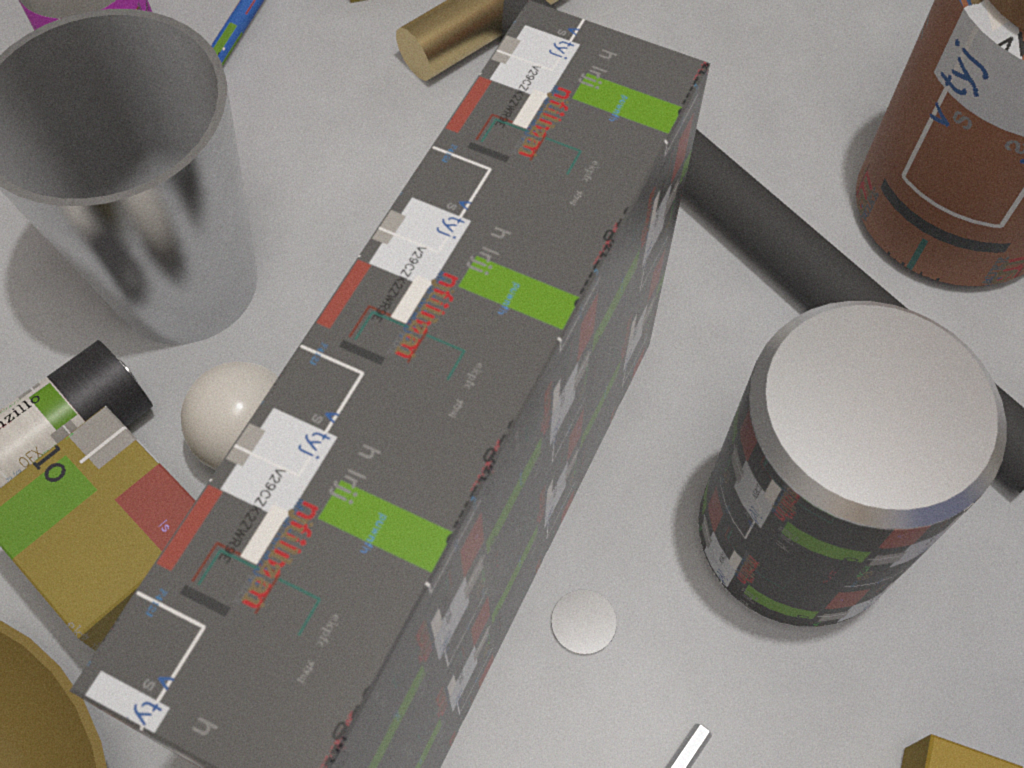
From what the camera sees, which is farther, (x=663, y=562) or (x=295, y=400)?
(x=663, y=562)

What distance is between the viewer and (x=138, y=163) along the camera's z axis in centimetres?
44.1

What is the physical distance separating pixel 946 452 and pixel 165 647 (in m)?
0.213

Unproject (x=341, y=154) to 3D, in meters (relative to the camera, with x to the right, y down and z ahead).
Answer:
(-0.078, -0.105, 0.497)

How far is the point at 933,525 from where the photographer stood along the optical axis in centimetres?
30.3

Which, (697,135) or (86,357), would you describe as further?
(697,135)

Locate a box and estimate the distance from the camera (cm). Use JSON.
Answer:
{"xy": [91, 522], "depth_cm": 36.2}

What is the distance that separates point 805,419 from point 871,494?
0.028 metres

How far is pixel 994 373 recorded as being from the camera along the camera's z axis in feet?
1.454

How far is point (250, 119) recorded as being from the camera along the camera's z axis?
0.507 metres

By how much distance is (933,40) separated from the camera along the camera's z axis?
389 mm

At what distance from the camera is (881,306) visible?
32.9cm

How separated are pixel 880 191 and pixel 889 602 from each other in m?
0.168

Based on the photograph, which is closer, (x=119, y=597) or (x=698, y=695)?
(x=119, y=597)

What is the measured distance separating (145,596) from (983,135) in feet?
1.042

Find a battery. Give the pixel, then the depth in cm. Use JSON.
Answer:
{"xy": [66, 406], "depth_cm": 40.3}

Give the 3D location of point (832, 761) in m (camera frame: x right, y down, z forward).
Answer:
(0.110, 0.129, 0.374)

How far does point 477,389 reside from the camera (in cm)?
25.9

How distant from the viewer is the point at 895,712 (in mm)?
381
